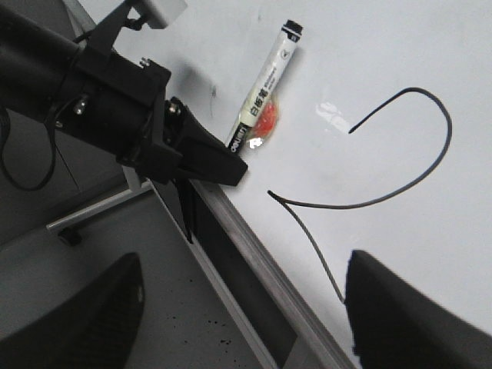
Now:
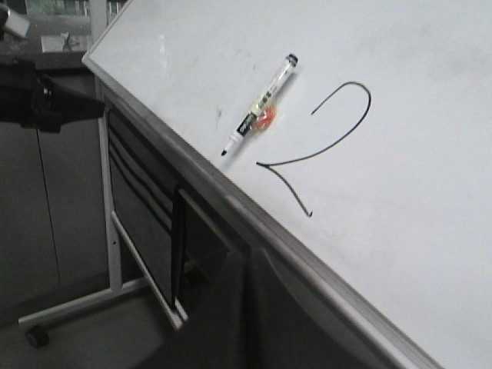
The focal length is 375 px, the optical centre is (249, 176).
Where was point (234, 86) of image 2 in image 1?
[231, 46]
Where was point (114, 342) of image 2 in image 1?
[142, 238]
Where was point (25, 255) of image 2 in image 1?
[35, 172]
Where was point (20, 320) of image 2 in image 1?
[48, 227]
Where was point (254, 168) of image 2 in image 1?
[265, 198]
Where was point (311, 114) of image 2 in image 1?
[349, 132]
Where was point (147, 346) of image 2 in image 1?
[173, 241]
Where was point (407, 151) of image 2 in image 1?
out of view
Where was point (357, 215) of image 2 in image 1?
hidden
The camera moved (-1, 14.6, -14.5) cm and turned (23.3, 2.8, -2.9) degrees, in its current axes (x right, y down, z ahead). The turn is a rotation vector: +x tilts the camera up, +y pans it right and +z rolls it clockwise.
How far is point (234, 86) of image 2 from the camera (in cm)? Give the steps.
Same point in image 1: (231, 46)
Lens distortion: small
With the camera's turn undone = (231, 46) rotated by (-23.3, -2.8, 2.9) degrees = (216, 202)
Shift in y = 202 - 86 = 116 px
Pixels from centre = 202 - 176 = 26 px
Depth = (focal length * move down - pixels from centre * move ahead) / shift = (375 * 14.6 - 26 * (-14.5)) / 116 = (5475 - (-377)) / 116 = 5852 / 116 = 50.4 cm
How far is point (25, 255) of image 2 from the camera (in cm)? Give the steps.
Same point in image 1: (35, 172)
Lens distortion: small
With the camera's turn undone = (35, 172) rotated by (-23.3, -2.8, 2.9) degrees = (-12, 322)
Shift in y = 322 - 255 = 67 px
Pixels from centre = 322 - 176 = 146 px
Depth = (focal length * move down - pixels from centre * move ahead) / shift = (375 * 14.6 - 146 * (-14.5)) / 67 = (5475 - (-2117)) / 67 = 7592 / 67 = 113.3 cm
